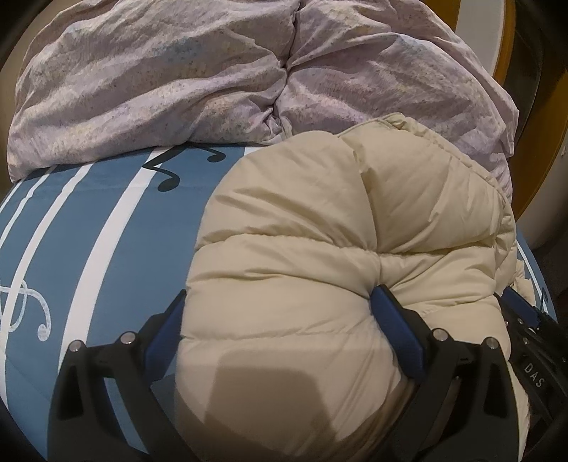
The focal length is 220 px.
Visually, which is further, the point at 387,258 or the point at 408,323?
the point at 387,258

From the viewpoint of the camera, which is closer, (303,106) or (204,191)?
(204,191)

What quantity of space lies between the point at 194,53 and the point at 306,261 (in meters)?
0.278

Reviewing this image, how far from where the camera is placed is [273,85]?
252 mm

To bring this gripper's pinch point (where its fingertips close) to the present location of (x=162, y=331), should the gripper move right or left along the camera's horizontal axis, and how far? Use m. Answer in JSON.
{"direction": "left", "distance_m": 0.048}

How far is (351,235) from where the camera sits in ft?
0.334

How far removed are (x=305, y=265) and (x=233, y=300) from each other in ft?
0.111

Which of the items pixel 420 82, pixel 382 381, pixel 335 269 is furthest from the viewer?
pixel 420 82

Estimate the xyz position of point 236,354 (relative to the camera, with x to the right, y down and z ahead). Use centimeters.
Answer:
(-1.7, 4.4, 6.8)

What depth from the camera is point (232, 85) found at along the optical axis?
221 millimetres

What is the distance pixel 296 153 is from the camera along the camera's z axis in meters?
0.110

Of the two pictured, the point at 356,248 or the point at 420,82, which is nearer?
the point at 356,248

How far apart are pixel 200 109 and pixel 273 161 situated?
184mm

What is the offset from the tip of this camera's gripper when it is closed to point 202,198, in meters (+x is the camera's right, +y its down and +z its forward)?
(-0.076, -0.066, 0.068)

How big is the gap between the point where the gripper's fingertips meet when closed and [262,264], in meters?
0.045

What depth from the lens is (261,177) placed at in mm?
110

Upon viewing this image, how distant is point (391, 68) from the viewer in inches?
7.80

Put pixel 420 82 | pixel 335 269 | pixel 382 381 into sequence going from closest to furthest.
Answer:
pixel 382 381, pixel 335 269, pixel 420 82

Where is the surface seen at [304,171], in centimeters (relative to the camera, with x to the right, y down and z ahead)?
(1.1, -3.0, 10.5)

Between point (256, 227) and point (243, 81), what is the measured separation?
0.740 ft

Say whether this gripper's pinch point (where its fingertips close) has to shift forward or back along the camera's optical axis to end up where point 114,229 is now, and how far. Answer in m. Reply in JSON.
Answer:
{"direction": "forward", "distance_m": 0.028}

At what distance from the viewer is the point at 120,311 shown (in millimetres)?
114

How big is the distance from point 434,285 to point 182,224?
0.192 m

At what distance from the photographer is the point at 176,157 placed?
9.54 inches

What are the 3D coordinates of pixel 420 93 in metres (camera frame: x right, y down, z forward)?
(0.187, -0.188, 0.208)

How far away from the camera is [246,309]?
80mm

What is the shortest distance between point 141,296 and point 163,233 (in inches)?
2.32
